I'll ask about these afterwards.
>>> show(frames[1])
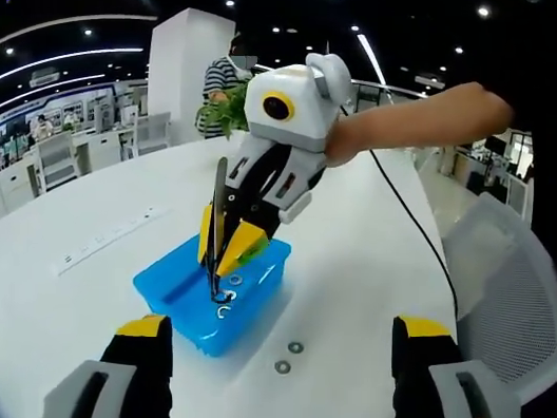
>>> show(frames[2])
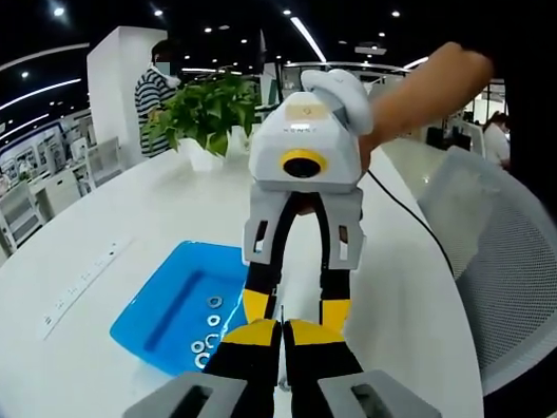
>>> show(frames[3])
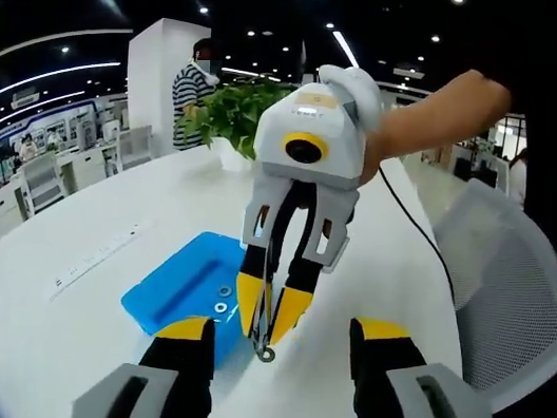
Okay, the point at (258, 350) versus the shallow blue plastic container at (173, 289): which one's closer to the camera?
The point at (258, 350).
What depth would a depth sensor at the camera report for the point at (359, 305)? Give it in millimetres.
256 millimetres.
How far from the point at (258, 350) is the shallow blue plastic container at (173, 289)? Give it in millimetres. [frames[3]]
163 millimetres.
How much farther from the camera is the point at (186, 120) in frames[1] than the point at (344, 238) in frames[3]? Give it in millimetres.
2648 millimetres.
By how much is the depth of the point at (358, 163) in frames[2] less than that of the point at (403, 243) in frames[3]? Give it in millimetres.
245 millimetres.
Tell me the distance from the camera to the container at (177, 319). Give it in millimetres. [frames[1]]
168 millimetres.
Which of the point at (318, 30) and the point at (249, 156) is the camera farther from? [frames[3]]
The point at (318, 30).
